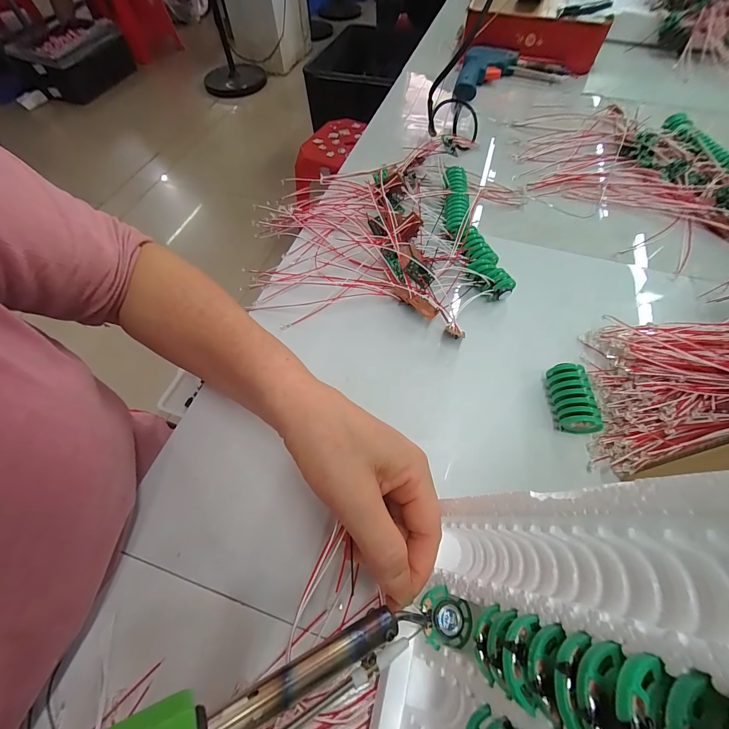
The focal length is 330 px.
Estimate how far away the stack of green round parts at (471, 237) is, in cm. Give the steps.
Opposite edges: (445, 169), (502, 297)
Real size ≈ 15.3 cm
Size in the image = √((502 - 445)² + (297 - 169)²) = 140 px
Depth = focal length · real size / size in the image = 330 · 15.3 / 140 = 36.1 cm
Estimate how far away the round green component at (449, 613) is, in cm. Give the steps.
Opposite edges: (445, 586), (445, 645)
Real size ≈ 3.1 cm
Size in the image = 645 - 586 = 59 px
Depth = focal length · real size / size in the image = 330 · 3.1 / 59 = 17.3 cm
